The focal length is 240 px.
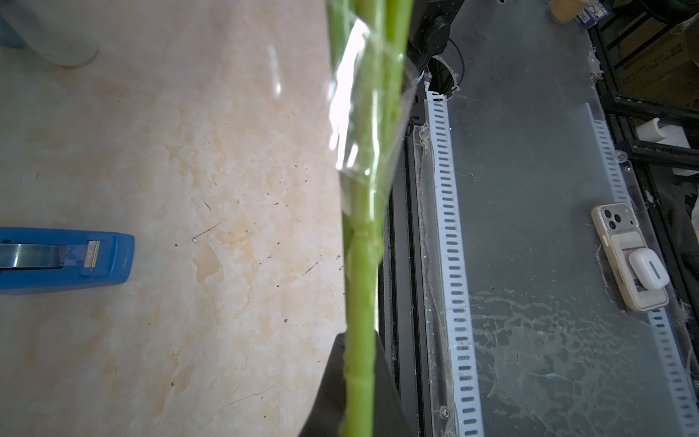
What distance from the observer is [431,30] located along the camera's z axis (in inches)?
12.12

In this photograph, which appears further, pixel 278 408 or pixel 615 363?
pixel 615 363

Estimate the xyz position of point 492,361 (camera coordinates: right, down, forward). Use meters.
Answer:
(0.190, 0.193, 0.333)

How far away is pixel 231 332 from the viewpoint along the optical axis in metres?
0.283

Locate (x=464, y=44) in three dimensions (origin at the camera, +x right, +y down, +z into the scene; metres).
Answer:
(0.225, -0.311, 0.491)

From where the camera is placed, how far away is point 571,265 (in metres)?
0.402

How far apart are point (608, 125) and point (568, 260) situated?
0.342 m

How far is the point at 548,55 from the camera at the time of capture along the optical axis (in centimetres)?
53.7

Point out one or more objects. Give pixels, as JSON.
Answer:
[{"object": "earbud case", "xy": [649, 269]}]

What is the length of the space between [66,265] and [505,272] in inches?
21.05

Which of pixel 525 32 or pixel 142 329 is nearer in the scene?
pixel 142 329

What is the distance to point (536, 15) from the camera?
0.566 meters

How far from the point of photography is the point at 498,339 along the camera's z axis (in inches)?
13.48

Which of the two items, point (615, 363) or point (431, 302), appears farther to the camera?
point (615, 363)

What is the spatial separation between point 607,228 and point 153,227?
695mm

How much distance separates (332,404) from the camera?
0.203 feet

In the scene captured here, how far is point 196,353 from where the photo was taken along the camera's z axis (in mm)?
271

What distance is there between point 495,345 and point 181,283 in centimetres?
41.4
